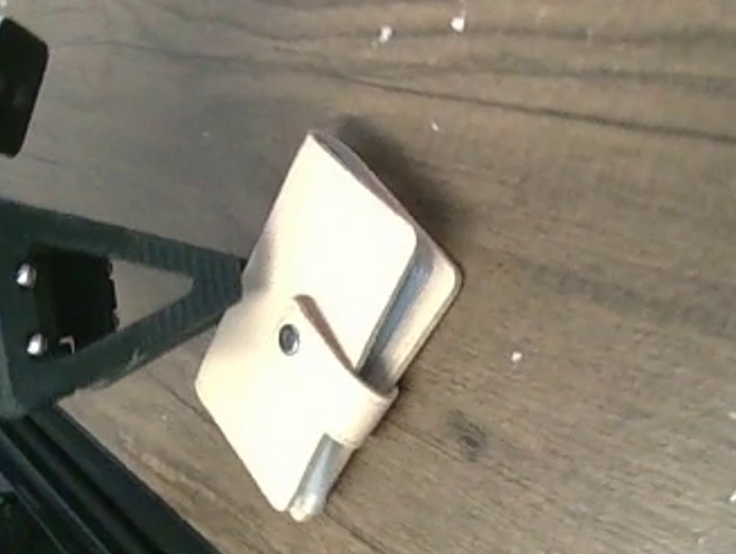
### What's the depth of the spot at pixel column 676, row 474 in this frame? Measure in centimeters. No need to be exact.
The spot at pixel column 676, row 474 sits about 19 centimeters away.

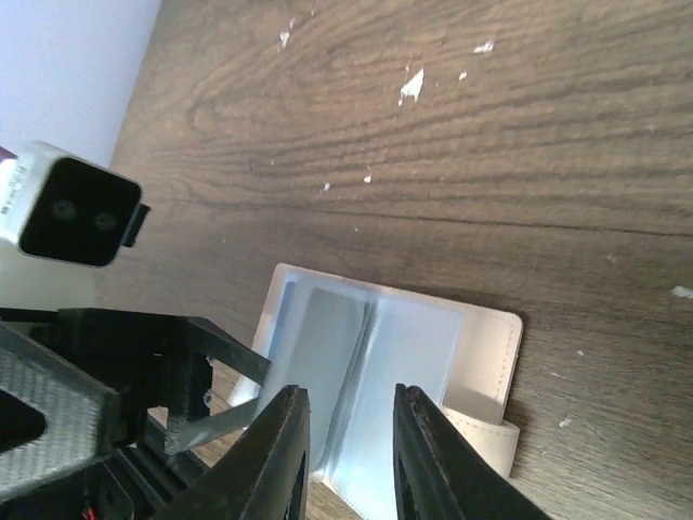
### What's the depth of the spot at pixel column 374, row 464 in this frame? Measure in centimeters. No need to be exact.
The spot at pixel column 374, row 464 sits about 19 centimeters away.

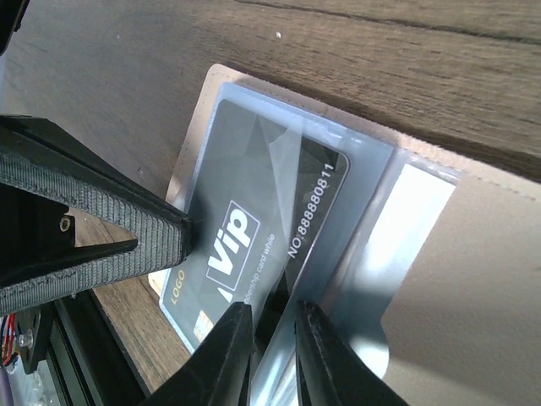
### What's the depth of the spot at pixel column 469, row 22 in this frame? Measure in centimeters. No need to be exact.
The spot at pixel column 469, row 22 sits about 7 centimeters away.

